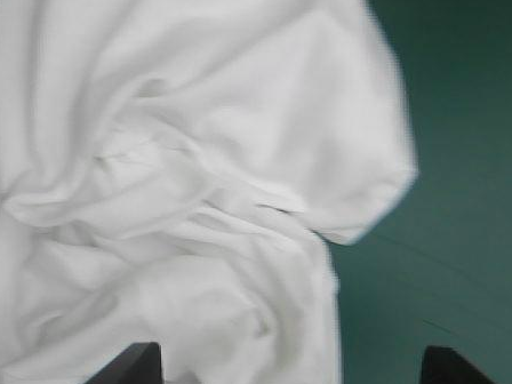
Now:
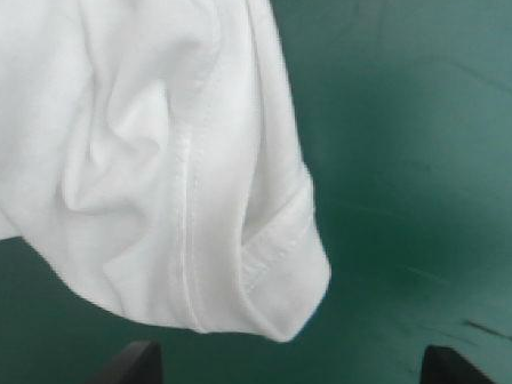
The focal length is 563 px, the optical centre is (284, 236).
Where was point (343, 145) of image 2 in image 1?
out of view
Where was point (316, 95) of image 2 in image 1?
out of view
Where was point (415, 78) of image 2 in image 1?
out of view
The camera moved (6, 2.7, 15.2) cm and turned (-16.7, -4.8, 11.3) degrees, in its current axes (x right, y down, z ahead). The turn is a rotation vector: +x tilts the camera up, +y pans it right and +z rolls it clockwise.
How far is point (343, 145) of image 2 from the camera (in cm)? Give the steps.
Same point in image 1: out of view, so can't triangulate
Depth ≈ 14.7 cm
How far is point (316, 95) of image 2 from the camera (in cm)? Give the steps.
Same point in image 1: out of view, so can't triangulate
Depth ≈ 14.4 cm
